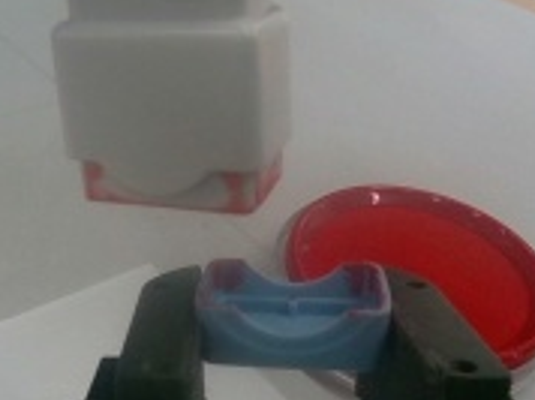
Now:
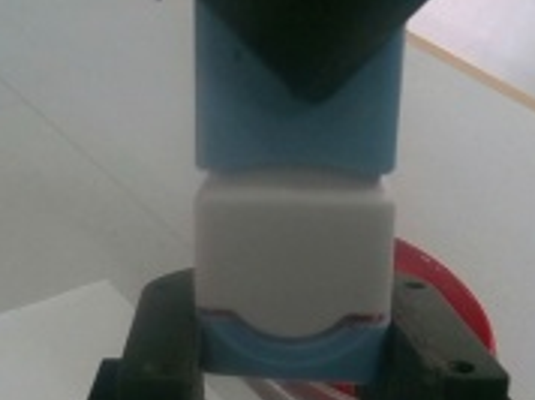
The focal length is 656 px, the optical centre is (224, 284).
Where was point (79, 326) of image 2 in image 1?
[122, 311]
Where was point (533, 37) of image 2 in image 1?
out of view
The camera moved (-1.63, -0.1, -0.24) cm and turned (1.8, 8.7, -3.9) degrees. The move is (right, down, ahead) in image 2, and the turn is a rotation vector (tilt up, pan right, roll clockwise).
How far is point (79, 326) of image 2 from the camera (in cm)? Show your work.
Same point in image 1: (122, 311)
Lens distortion: small
Without the rotation = (122, 311) rotated by (-1.8, -8.7, 3.9) degrees = (14, 322)
Disparity in x = 14 - 79 = -65 px
Pixels from centre = 14 - 224 = -210 px
Depth = (focal length * move right - pixels from centre * move ahead) / disparity = (656 * (-1.63) - (-210) * (-0.24)) / (-65) = (-1069.28 - 50.4) / (-65) = -1119.68 / (-65) = 17.2 cm
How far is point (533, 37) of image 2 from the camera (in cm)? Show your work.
Same point in image 1: out of view, so can't triangulate
Depth by eye ~ 149.2 cm
